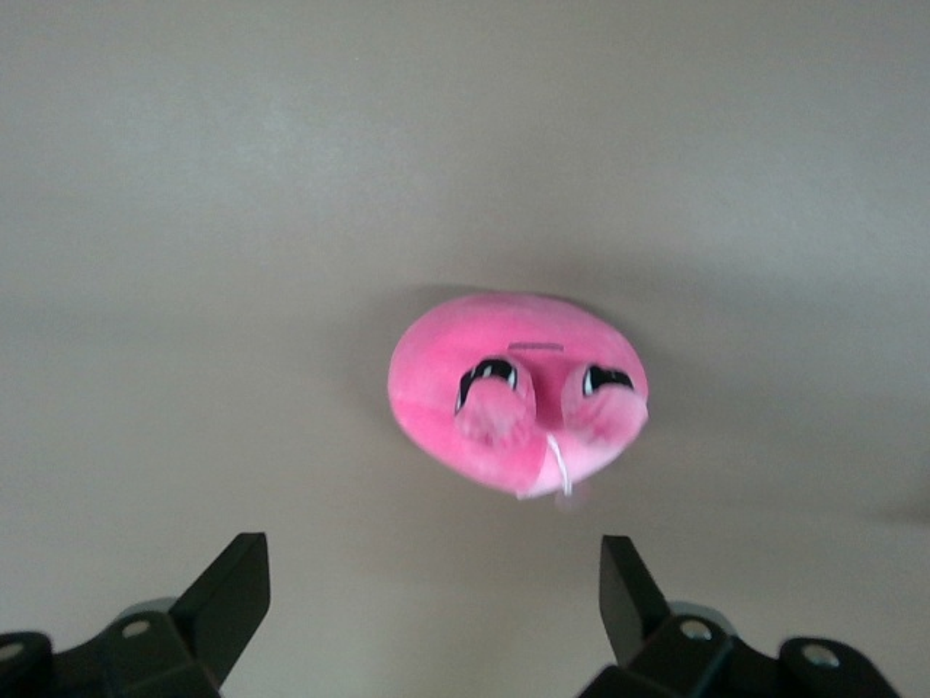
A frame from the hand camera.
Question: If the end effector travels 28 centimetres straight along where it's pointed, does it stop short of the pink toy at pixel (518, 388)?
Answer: no

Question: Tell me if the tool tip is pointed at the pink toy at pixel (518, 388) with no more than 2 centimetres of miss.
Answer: no

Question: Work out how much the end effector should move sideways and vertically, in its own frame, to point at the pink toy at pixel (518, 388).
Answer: right by 3.7 centimetres, up by 3.0 centimetres

